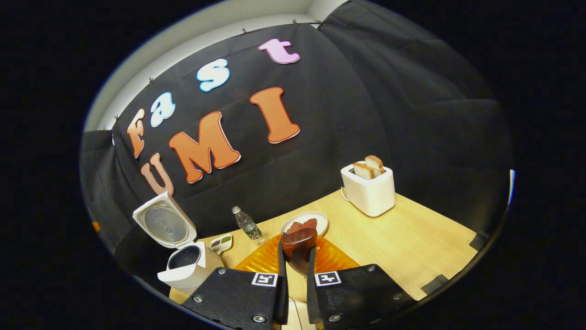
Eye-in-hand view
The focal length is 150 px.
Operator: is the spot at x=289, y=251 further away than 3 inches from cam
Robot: yes
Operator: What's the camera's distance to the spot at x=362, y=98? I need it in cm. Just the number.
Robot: 67.6
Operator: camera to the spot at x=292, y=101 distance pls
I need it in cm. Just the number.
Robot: 64.6
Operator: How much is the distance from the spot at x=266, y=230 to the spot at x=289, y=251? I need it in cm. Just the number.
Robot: 62.8
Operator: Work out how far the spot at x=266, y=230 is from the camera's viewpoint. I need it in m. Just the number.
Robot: 0.642
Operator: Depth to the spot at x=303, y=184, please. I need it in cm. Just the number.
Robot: 75.9
